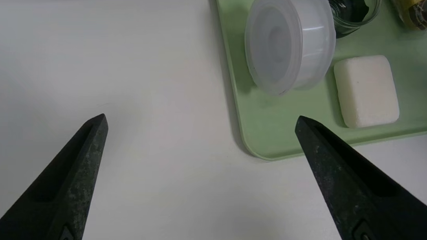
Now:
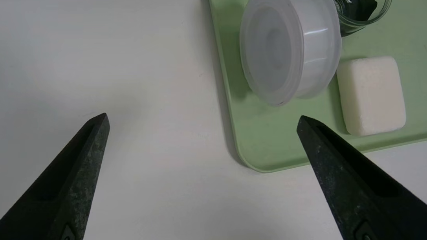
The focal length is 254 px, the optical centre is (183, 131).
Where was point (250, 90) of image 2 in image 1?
[254, 85]
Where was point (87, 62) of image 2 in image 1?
[107, 58]
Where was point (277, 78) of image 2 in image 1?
[280, 71]
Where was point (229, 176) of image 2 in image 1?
[235, 164]
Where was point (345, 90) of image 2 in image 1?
[342, 85]
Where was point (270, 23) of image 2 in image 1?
[272, 22]
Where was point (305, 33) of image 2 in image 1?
[303, 29]
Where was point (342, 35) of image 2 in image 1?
[338, 34]
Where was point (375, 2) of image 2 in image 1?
[367, 7]
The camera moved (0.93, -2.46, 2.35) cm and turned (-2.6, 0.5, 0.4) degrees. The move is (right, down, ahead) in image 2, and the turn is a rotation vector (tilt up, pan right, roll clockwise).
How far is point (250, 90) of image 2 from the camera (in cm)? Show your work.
Match in image 1: (254, 85)
Lens distortion: small
Without the rotation = (254, 85) rotated by (2.6, -0.5, -0.4) degrees = (252, 73)
Shift in y = 73 − 90 = -17 px
Pixels from centre = 73 − 131 = -58 px
Depth = (focal length × move down − pixels from centre × move ahead) ÷ shift = (254 × (-2.46) − (-58) × 2.35) ÷ (-17) = (-624.84 − (-136.3)) ÷ (-17) = -488.54 ÷ (-17) = 28.7 cm
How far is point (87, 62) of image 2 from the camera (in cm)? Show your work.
Match in image 1: (107, 58)
Lens distortion: small
Without the rotation = (107, 58) rotated by (2.6, -0.5, -0.4) degrees = (103, 46)
Shift in x = 103 − 87 = 16 px
Pixels from centre = 103 − 183 = -80 px
Depth = (focal length × move right − pixels from centre × move ahead) ÷ shift = (254 × 0.93 − (-80) × 2.35) ÷ 16 = (236.22 − (-188)) ÷ 16 = 424.22 ÷ 16 = 26.5 cm
